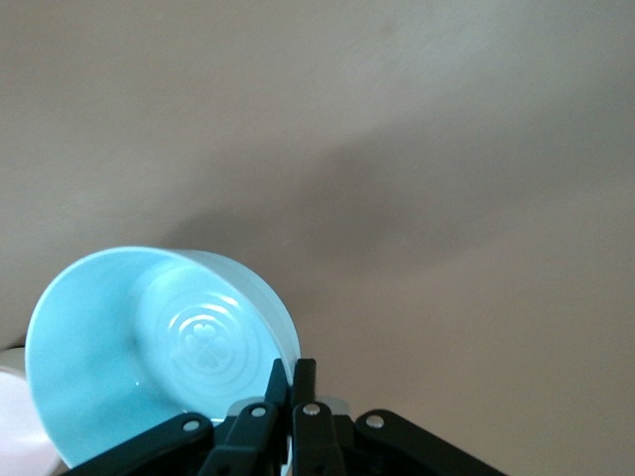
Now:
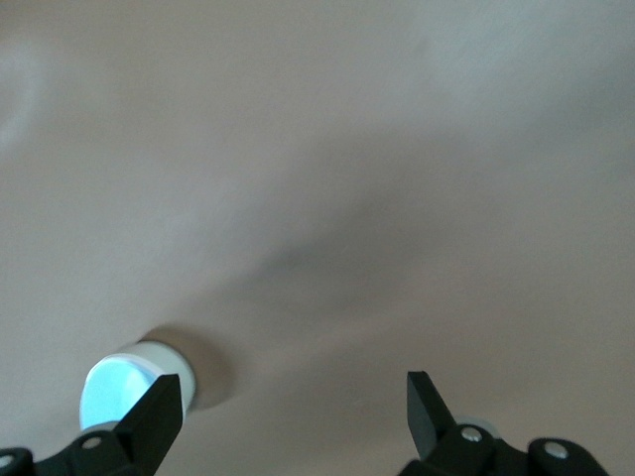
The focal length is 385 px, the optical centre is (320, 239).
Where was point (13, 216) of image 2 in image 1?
out of view
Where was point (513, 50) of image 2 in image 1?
[468, 52]
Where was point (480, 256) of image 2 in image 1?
[421, 259]
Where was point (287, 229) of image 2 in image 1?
[216, 220]
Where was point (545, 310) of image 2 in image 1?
[477, 316]
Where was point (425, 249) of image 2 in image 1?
[366, 250]
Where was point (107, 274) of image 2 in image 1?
out of view
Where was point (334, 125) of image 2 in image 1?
[279, 107]
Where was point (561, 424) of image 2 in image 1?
[482, 427]
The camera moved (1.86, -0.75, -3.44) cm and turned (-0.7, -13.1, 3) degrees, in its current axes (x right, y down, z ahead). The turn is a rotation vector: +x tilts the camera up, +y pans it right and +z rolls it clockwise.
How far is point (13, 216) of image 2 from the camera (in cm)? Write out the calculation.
Match in image 1: out of view, so can't triangulate
Depth by eye ≈ 43.8 cm
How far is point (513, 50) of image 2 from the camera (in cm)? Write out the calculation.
Match in image 1: (468, 52)
Lens distortion: small
With the camera's turn undone = (468, 52) rotated by (0.7, 13.1, -3) degrees = (570, 11)
Disparity in x = 570 − 513 = 57 px
Pixels from centre = 570 − 320 = 250 px
Depth = (focal length × move right − pixels from centre × move ahead) / disparity = (385 × 1.86 − 250 × (-3.44)) / 57 = (716.1 − (-860)) / 57 = 1576.1 / 57 = 27.7 cm
